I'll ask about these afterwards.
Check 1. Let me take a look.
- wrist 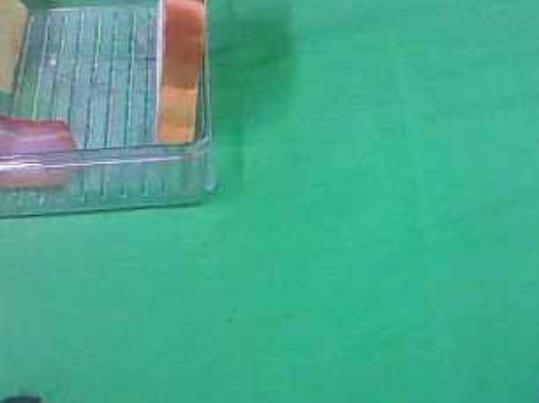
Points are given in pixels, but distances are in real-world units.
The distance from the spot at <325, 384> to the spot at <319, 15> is 26 cm.
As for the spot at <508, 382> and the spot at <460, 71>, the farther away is the spot at <460, 71>.
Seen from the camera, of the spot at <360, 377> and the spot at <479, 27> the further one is the spot at <479, 27>.
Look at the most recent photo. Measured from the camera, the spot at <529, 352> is 40 cm away.
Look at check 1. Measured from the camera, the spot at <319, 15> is 56 cm away.
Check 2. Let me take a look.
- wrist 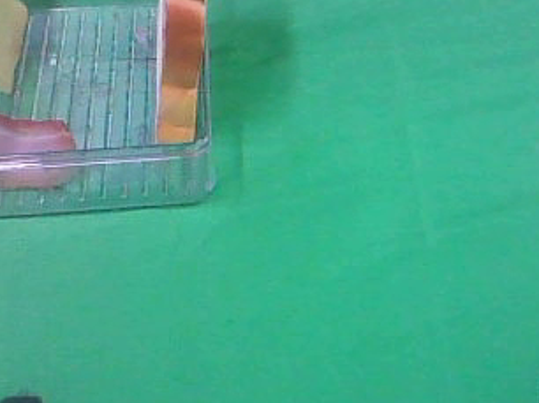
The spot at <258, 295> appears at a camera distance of 42 cm.
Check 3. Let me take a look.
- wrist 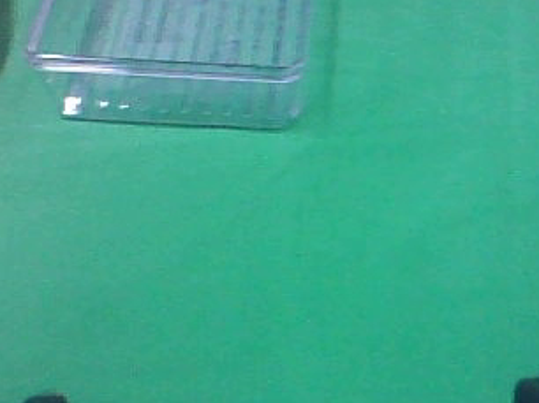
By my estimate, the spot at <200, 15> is 49 cm from the camera.
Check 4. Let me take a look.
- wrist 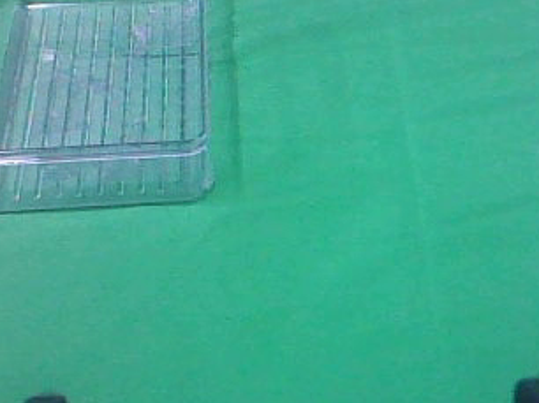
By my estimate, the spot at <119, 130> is 49 cm from the camera.
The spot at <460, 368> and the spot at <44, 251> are 21 cm apart.
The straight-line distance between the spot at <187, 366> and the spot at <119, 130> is 16 cm.
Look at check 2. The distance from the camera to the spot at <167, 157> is 44 cm.
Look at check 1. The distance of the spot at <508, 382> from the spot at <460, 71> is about 21 cm.
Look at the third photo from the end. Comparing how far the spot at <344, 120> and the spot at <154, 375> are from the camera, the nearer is the spot at <154, 375>.
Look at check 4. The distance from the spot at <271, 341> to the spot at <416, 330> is 7 cm.
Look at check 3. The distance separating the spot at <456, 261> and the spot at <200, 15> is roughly 20 cm.
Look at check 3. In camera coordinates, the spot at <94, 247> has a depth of 41 cm.
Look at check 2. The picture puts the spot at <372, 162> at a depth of 48 cm.
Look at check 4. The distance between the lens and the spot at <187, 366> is 40 cm.
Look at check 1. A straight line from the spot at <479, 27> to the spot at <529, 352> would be 23 cm long.
